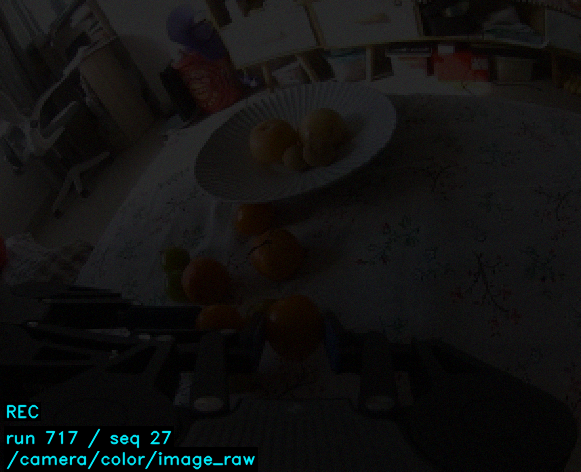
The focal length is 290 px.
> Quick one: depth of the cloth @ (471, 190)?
8 inches.
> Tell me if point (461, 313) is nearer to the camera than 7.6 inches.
Yep.
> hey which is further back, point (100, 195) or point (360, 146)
Point (100, 195).
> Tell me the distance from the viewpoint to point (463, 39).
28 inches.
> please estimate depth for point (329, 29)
34 inches.
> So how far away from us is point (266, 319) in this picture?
5 inches.
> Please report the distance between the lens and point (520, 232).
7 inches.
